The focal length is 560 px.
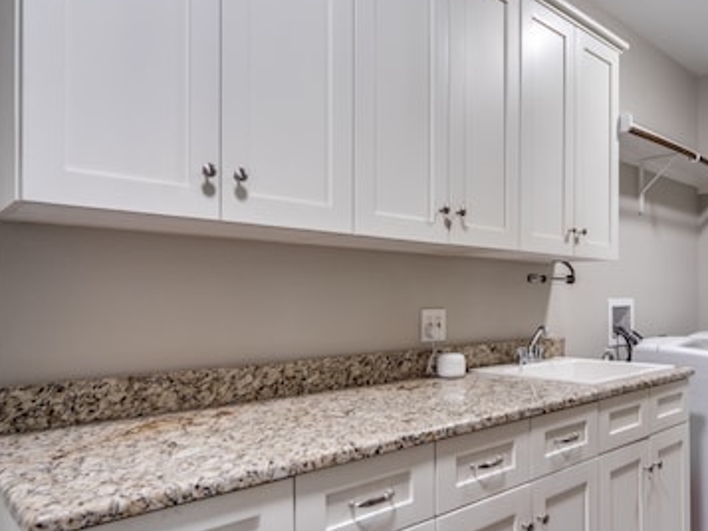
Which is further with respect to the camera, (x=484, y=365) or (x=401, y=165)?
(x=484, y=365)

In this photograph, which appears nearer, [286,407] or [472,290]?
[286,407]

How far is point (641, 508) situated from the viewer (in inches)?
65.6

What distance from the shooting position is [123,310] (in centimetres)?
139

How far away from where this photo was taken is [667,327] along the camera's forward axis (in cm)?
310

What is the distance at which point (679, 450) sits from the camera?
1.85 meters

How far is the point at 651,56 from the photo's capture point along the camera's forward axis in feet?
9.98

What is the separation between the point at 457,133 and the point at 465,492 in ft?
3.29

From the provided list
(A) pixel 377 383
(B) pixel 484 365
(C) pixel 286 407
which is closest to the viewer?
(C) pixel 286 407

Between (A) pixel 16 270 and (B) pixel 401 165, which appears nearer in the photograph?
(A) pixel 16 270

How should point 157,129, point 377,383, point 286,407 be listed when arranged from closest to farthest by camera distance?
point 157,129
point 286,407
point 377,383

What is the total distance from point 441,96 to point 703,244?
2696 mm

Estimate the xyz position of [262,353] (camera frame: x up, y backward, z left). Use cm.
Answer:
(-24, -157, 24)

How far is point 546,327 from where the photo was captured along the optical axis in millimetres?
2376

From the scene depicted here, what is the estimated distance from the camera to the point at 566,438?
144 cm

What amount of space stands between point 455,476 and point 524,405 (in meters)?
0.28

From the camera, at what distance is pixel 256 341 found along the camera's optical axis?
61.7 inches

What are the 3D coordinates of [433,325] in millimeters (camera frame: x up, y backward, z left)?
(-216, -1964, -289)

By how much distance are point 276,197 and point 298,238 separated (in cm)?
23

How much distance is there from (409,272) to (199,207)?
88cm

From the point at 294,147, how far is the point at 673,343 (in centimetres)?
207

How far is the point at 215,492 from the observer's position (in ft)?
2.82

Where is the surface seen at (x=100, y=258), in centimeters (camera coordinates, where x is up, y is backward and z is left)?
(1, -137, 55)
